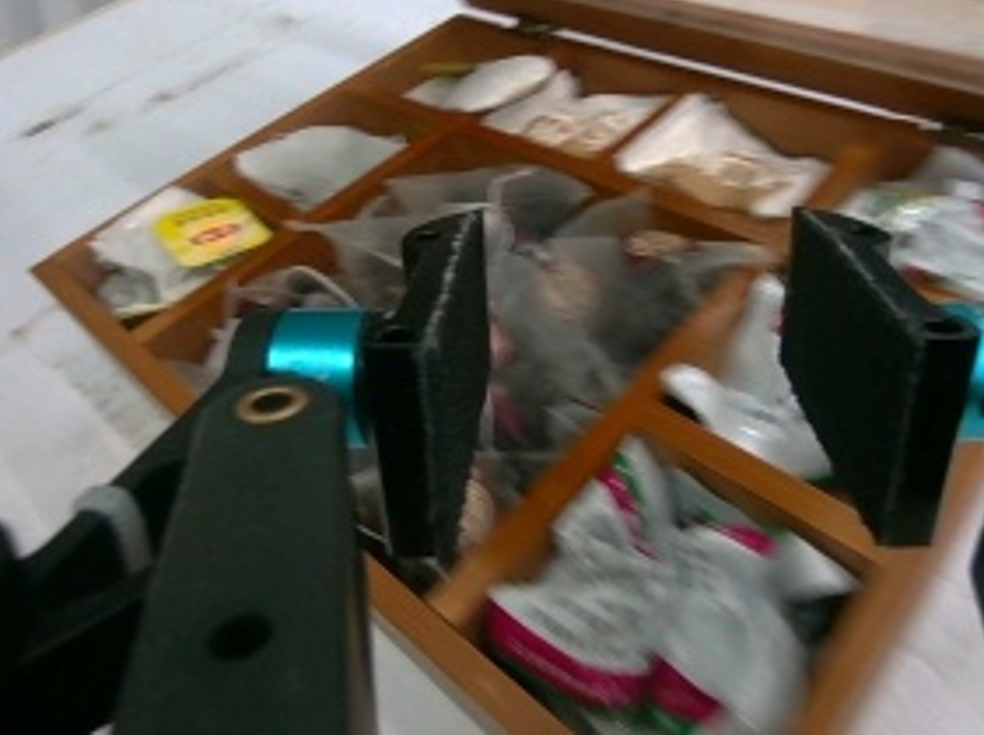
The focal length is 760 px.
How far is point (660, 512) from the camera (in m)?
0.15
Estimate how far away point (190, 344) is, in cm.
21.3
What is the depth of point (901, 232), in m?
0.19
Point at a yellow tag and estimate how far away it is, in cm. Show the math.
Pixel: (215, 229)
Opposite edges: (167, 245), (250, 218)
Apparent span = √((250 - 167)² + (245 - 218)²) = 87 px
Physical span ≈ 2.6 cm
Depth = focal length · physical span / apparent span = 760 · 2.6 / 87 = 22.7 cm
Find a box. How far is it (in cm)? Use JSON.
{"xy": [873, 61], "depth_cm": 21.9}
